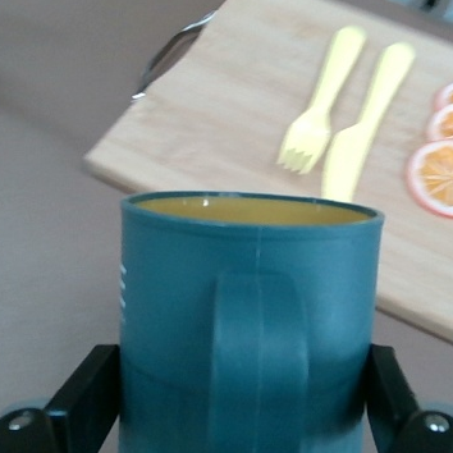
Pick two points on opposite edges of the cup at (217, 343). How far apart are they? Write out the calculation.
Real size ≈ 6.5 cm
Endpoints: (120, 343), (367, 345)
Size in the image = √((367 − 120)² + (345 − 343)²) = 247 px
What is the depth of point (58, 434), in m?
0.110
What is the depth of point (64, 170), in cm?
32.9
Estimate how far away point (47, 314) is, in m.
0.275
